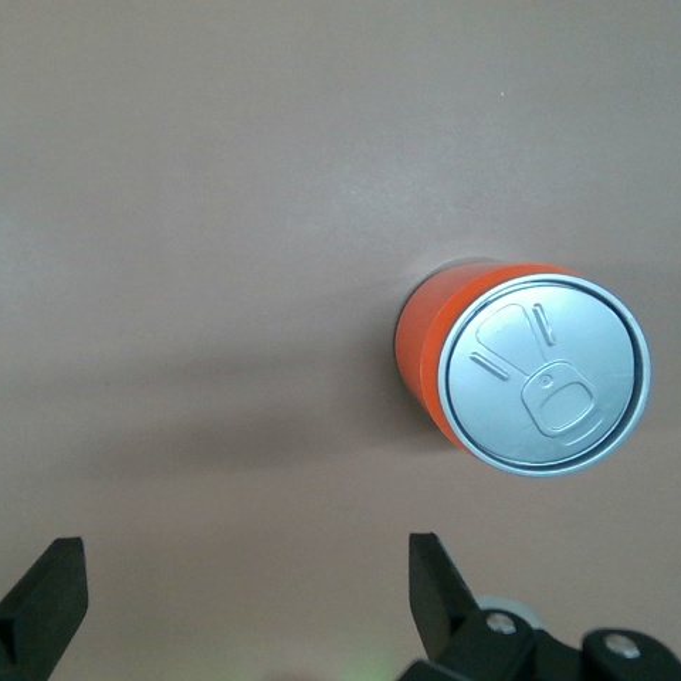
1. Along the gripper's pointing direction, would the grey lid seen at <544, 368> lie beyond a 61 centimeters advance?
No.
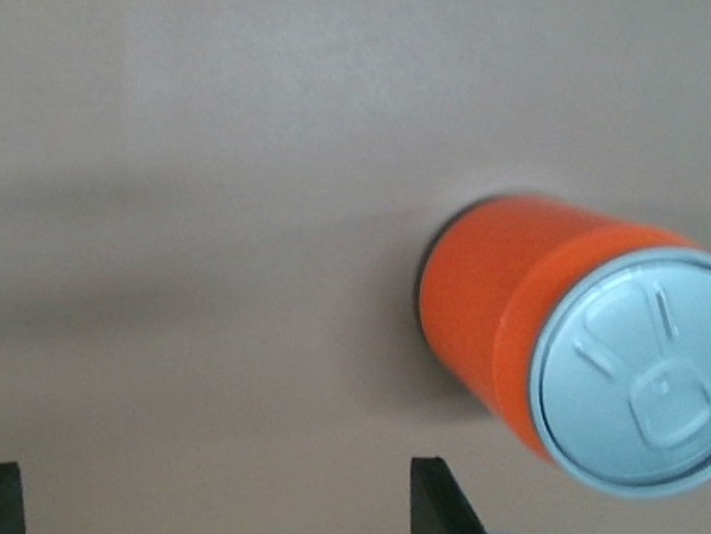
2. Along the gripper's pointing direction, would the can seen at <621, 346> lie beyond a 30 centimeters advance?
No.
